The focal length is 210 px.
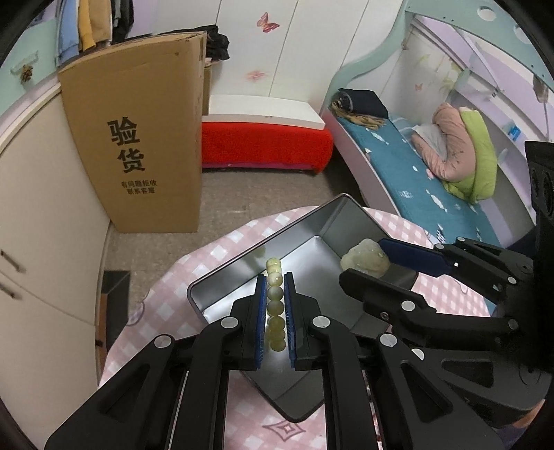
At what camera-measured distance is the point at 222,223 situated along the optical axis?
3.460ft

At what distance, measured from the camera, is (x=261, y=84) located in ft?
3.588

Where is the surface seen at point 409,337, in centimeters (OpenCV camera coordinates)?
(5.8, 4.6, 7.0)

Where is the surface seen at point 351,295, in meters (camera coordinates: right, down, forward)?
(0.046, 0.038, 0.117)

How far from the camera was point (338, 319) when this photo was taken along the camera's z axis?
0.177 m

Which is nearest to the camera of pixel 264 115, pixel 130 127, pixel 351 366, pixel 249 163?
pixel 351 366

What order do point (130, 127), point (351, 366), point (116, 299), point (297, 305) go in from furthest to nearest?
point (116, 299) → point (130, 127) → point (297, 305) → point (351, 366)

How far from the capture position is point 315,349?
68 millimetres

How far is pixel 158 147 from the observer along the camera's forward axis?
587 mm

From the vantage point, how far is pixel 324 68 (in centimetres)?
103.7

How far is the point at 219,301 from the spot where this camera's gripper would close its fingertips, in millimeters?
59

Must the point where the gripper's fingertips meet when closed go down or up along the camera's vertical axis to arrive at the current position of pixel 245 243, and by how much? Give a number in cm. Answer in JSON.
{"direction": "up", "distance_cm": 2.2}

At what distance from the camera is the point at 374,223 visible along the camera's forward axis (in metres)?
0.160

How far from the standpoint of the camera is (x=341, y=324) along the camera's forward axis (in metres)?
0.074

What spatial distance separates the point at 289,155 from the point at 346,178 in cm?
52.4

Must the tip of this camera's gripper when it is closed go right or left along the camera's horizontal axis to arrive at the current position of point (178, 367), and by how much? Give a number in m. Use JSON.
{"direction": "left", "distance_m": 0.035}

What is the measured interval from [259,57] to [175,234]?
1091 millimetres

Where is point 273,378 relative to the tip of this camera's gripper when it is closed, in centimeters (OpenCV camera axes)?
(0.0, 8.1, 0.8)

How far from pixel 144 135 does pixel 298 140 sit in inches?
31.51

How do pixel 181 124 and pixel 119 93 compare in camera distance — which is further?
pixel 181 124

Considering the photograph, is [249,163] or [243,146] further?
[249,163]

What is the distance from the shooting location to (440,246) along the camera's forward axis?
0.114m

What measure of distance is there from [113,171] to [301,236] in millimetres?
769

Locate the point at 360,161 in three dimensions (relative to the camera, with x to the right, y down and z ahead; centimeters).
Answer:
(44.6, -35.7, 100.0)

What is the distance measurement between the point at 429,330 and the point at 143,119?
0.717m

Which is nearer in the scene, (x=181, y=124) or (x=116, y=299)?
(x=181, y=124)
